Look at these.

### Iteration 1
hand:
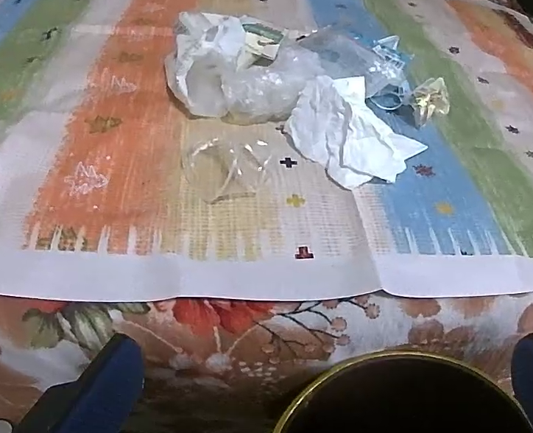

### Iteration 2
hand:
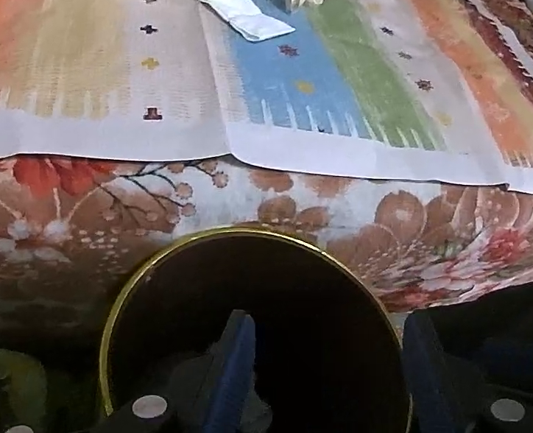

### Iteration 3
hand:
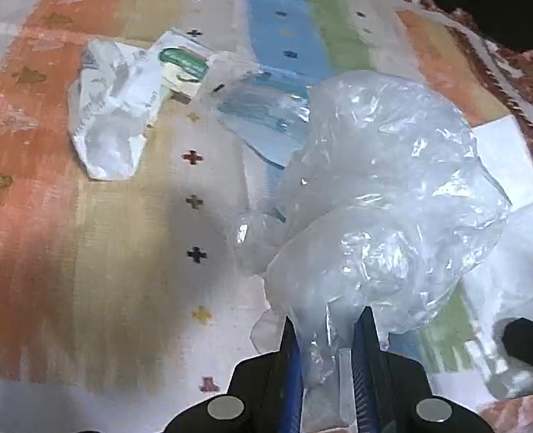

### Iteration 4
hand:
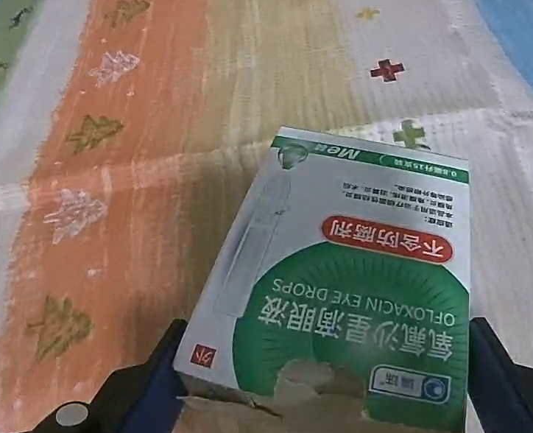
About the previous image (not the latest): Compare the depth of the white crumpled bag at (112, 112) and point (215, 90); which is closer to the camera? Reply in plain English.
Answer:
Pretty sure it's the white crumpled bag at (112, 112).
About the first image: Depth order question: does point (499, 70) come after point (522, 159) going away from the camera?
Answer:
yes
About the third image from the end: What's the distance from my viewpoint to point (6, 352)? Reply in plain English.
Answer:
Roughly 47.1 cm.
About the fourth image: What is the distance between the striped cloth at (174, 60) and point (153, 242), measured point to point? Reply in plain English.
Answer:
Around 14.3 cm, point to point.
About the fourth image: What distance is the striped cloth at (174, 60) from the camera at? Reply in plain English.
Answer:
Looks like 30.2 cm.
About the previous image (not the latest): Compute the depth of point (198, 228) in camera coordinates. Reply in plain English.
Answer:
I'd estimate 39.8 cm.
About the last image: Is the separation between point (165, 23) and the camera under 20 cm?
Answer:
no
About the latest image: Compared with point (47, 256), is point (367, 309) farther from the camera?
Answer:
no
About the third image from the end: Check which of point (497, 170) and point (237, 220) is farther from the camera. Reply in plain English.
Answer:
Farther: point (497, 170)
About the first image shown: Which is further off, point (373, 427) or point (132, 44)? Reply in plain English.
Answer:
Point (132, 44) is farther.
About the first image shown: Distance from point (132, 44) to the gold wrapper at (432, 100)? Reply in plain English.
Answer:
I get 40.8 cm.
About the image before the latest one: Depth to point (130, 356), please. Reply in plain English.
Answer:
About 31.0 cm from the camera.
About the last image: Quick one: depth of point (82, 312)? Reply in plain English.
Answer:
21.5 cm.
